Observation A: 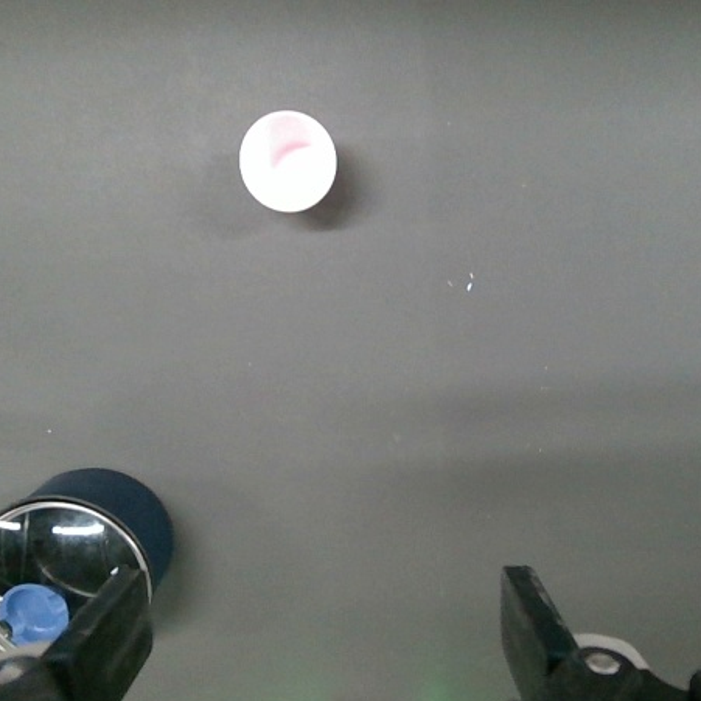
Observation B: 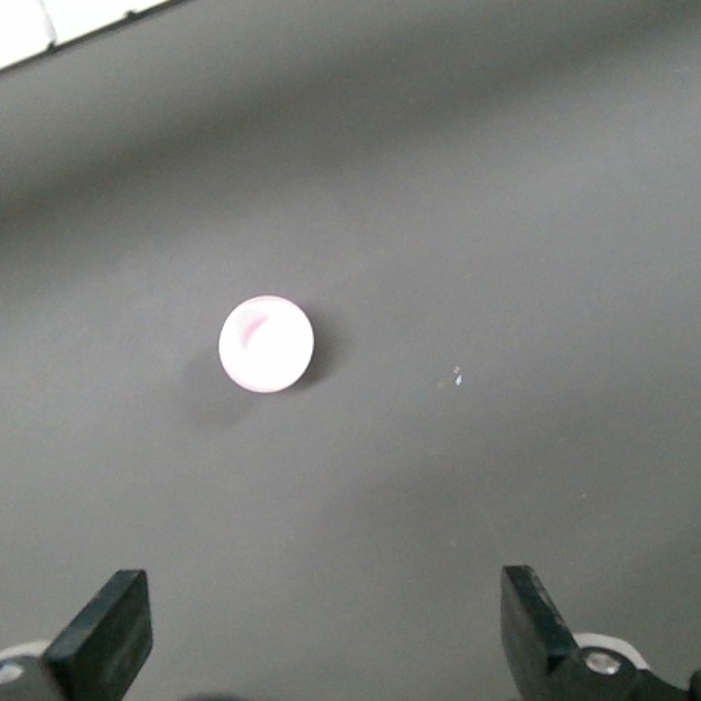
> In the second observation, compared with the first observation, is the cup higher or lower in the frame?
Lower.
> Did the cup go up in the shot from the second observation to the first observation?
Yes.
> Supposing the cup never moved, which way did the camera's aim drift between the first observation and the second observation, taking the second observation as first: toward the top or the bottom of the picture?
The bottom.
